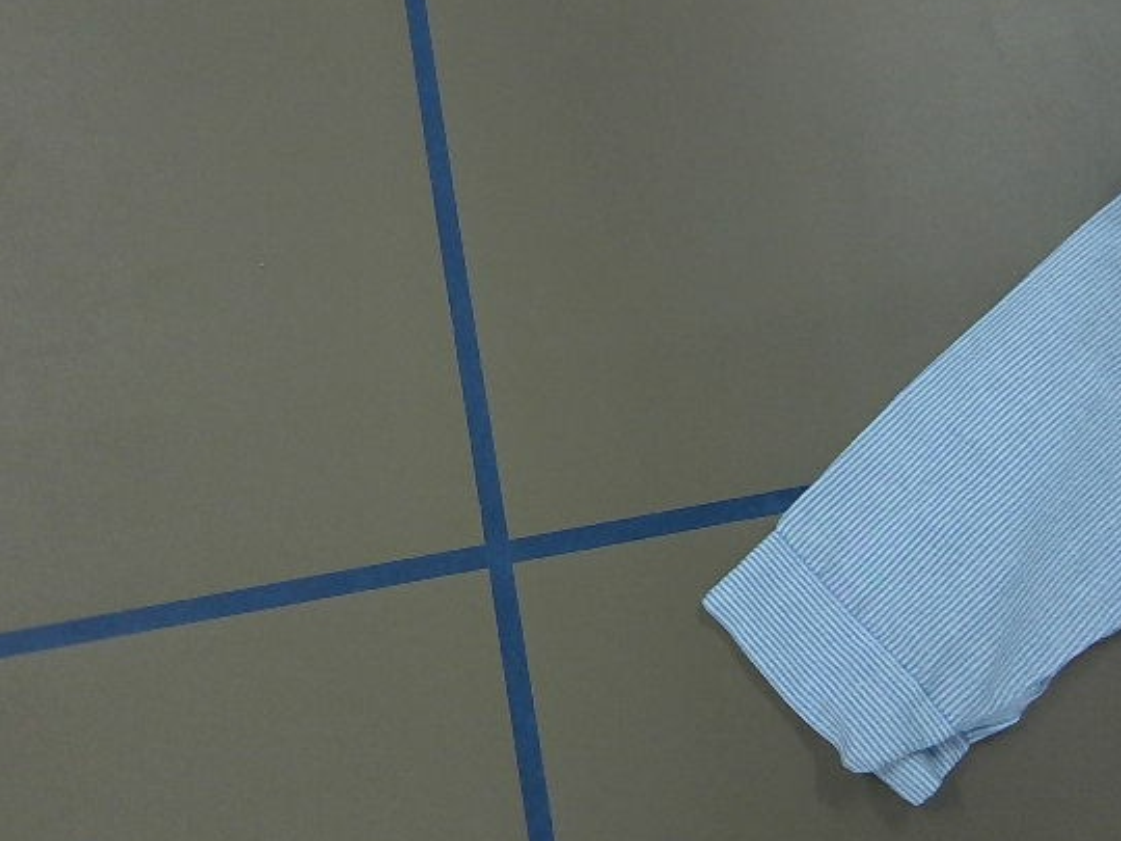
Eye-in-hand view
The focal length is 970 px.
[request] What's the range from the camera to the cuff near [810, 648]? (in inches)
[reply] Estimated at 15.7 in.
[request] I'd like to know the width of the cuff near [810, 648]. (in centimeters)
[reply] Approximately 4.3 cm.
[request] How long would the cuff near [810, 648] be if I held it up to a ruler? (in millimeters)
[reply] Approximately 116 mm.
